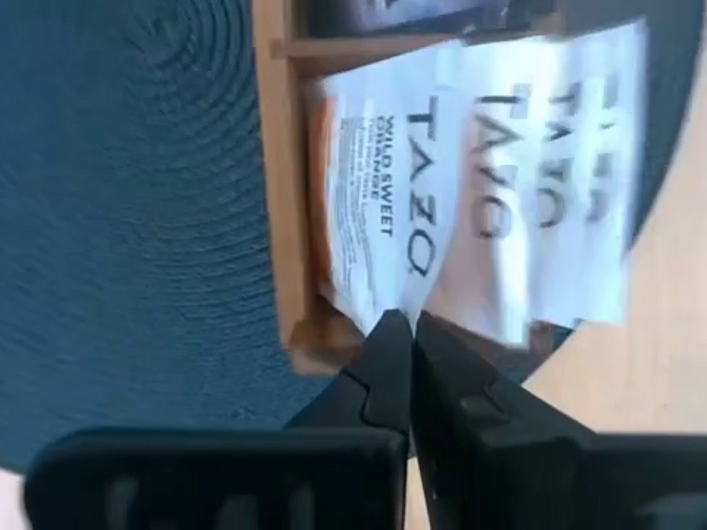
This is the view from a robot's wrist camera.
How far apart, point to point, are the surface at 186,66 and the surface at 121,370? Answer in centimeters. Approx. 12.3 cm
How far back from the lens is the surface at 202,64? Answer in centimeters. Approx. 17.3 cm
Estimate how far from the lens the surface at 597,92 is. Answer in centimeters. Approx. 11.0 cm
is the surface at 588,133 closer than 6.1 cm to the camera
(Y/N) N
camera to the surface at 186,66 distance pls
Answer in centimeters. Approx. 17.4 cm
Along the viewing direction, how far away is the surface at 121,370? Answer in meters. Approx. 0.198 m
